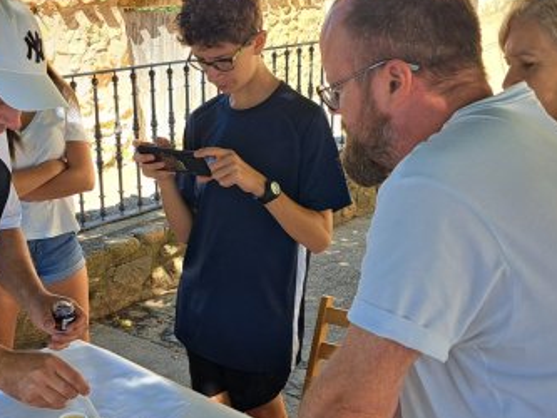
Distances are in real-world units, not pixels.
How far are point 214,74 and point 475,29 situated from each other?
4.20 feet

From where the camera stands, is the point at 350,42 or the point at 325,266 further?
the point at 325,266

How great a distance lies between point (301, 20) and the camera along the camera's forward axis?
511 inches

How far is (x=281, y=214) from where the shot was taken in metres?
2.53

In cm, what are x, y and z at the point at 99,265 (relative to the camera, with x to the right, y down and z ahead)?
(-102, 32, 499)

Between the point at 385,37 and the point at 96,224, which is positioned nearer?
the point at 385,37

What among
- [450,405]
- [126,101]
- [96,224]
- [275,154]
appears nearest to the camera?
[450,405]

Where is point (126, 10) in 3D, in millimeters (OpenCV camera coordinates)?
(-1837, -2388, 10636)

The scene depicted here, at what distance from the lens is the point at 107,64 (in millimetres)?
10523

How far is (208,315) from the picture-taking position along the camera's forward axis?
8.84 feet

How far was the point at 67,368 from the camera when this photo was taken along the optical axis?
1882mm

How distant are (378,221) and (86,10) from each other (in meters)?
9.25

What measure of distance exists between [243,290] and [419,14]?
142 centimetres

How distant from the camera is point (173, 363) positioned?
4.49 metres

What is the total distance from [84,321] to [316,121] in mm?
892

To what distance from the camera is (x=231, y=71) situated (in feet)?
8.49

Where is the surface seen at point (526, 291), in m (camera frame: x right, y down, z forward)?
(0.34, 0.11, 1.23)

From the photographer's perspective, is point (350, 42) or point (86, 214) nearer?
point (350, 42)

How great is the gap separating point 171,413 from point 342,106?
94 cm

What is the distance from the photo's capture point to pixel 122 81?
10.5 m

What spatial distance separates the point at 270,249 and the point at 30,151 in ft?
3.70

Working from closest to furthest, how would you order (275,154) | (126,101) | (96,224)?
(275,154), (96,224), (126,101)

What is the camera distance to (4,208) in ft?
7.57
